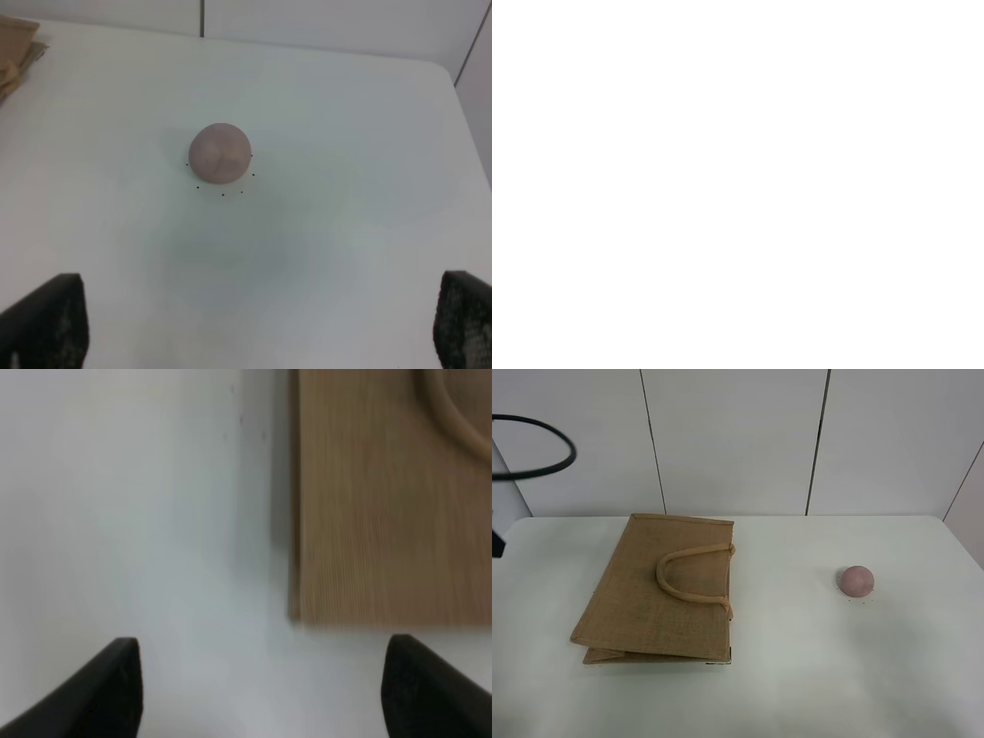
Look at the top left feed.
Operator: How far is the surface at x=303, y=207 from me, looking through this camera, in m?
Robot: about 0.485 meters
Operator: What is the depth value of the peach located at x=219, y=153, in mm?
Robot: about 480 millimeters
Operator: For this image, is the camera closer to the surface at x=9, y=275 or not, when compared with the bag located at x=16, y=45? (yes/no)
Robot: yes
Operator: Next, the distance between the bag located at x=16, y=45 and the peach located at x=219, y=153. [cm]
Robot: about 30.4 centimeters
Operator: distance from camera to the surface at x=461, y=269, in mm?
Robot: about 449 millimeters
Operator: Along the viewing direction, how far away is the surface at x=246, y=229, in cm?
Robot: about 46.2 centimeters
